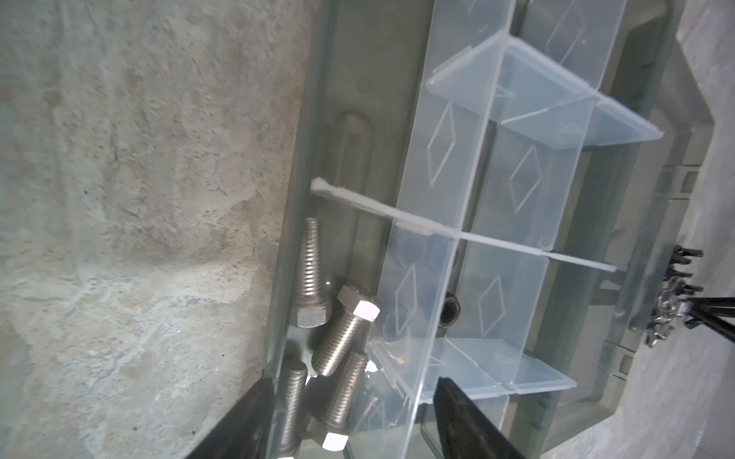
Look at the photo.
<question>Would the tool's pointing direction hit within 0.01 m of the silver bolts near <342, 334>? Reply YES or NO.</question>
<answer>NO</answer>
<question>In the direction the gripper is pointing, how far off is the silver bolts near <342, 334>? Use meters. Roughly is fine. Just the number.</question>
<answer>0.04</answer>
